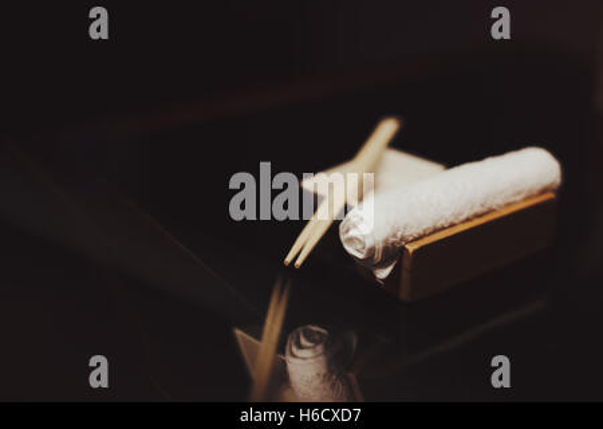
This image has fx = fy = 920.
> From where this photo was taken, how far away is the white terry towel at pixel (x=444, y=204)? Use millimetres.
The depth is 715 mm.
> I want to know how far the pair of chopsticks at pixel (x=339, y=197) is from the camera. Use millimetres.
777 mm or so.
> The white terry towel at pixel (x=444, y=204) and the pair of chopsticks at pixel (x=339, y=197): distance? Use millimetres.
My estimate is 101 mm.
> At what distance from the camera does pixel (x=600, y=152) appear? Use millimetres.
The camera is 1074 mm from pixel (x=600, y=152).
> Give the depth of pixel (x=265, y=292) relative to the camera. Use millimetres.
Roughly 754 mm.
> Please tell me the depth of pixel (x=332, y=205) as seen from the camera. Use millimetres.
Pixel (x=332, y=205) sits about 767 mm away.
